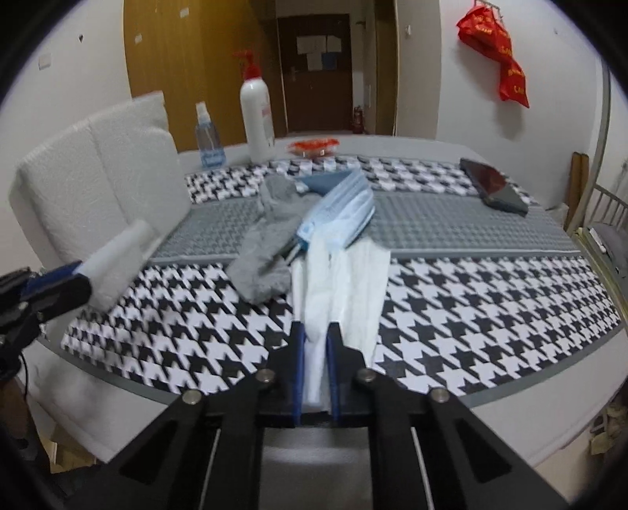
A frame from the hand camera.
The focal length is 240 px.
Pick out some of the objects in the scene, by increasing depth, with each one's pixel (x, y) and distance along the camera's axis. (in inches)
- gray cloth: [259, 274], 6.3 in
- blue face mask: [341, 215], 8.1 in
- black smartphone: [493, 188], 10.4 in
- white pump bottle: [256, 108], 11.8 in
- red plastic package: [316, 148], 14.0 in
- brown door: [318, 89], 114.5 in
- red fire extinguisher: [358, 126], 123.7 in

